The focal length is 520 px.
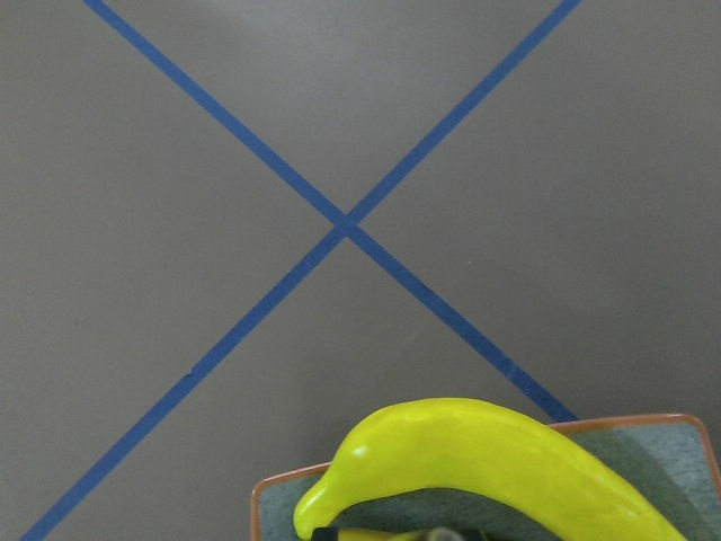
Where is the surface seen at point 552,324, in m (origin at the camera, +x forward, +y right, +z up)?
(0.316, 0.116, -0.031)

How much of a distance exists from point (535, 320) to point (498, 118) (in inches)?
5.51

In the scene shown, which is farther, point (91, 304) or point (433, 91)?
point (433, 91)

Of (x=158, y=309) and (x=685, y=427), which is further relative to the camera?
(x=158, y=309)

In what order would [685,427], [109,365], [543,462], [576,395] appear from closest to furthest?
[543,462] < [685,427] < [576,395] < [109,365]

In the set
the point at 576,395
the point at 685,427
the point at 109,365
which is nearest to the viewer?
the point at 685,427

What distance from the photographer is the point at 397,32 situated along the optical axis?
1.254 ft

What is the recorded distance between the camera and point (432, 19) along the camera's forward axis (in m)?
0.383

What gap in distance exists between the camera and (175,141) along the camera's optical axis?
37.1cm

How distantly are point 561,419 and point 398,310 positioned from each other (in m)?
0.113

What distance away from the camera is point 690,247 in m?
0.322

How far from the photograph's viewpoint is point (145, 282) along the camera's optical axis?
0.343m

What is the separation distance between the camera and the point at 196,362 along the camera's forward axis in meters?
0.326

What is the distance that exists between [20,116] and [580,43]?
0.411 m

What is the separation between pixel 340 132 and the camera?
0.363 metres

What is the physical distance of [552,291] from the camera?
1.053ft

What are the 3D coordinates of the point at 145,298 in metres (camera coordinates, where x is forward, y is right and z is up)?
(0.340, -0.140, -0.016)

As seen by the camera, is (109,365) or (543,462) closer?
(543,462)

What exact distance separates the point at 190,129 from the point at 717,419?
38.0 centimetres

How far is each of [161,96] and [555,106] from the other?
0.280 metres

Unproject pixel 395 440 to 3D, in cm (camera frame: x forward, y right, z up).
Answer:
(21.7, 1.5, -7.0)

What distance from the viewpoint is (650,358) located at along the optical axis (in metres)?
0.306

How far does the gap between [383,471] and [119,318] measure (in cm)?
21.1
